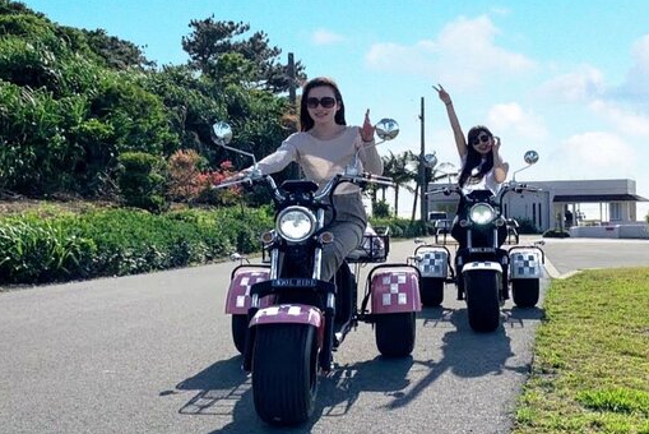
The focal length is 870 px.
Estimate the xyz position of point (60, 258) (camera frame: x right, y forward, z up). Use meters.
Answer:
(-3.96, 13.25, -0.62)

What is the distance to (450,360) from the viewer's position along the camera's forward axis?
6.17m

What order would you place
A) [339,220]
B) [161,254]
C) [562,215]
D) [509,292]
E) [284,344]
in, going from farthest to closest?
1. [562,215]
2. [161,254]
3. [509,292]
4. [339,220]
5. [284,344]

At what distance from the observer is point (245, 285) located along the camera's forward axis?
608 cm

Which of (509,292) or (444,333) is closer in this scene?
(444,333)

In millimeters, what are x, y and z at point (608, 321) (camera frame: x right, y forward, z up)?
(2519, 7695, -921)

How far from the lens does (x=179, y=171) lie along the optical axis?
25591mm

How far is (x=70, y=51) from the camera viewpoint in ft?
88.8

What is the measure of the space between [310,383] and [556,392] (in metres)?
1.53

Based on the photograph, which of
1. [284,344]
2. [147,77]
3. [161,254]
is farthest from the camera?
[147,77]

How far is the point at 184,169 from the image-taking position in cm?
2569

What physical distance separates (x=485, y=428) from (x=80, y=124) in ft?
65.5

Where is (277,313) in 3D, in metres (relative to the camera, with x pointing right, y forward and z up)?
(-0.24, 4.39, -0.48)

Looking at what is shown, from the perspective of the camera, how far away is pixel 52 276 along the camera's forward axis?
13162 mm

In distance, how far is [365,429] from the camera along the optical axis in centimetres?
444

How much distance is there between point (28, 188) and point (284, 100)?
67.8 feet

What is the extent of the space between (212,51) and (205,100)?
30.7m

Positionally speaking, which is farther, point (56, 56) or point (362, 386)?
point (56, 56)

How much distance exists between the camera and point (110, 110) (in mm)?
25117

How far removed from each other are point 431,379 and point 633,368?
1.33 metres

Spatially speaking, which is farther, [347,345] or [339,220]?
[347,345]

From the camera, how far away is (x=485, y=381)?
17.9 ft

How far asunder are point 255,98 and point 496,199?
31.6 m
